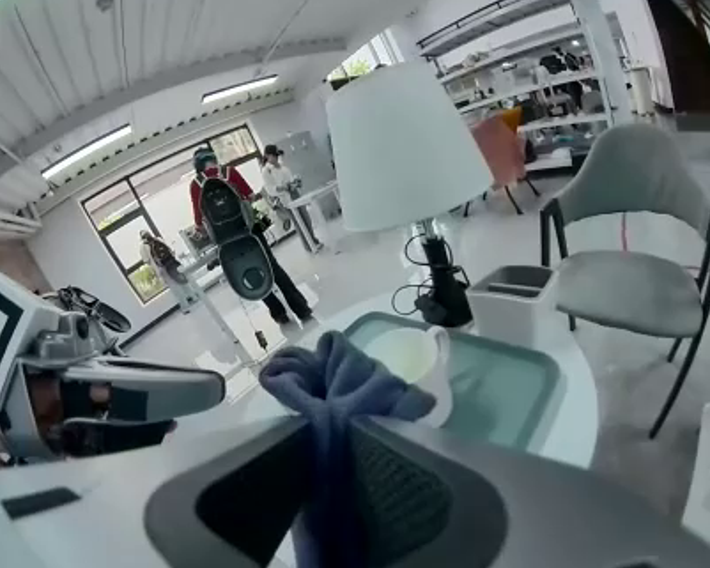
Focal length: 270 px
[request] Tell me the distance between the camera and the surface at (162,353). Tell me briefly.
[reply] Approximately 2.62 m.
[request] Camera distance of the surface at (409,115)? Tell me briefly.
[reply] 0.26 m or so.
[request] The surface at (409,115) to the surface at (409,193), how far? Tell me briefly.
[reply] Somewhere around 0.09 m.
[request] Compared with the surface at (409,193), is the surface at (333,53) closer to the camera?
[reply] No.
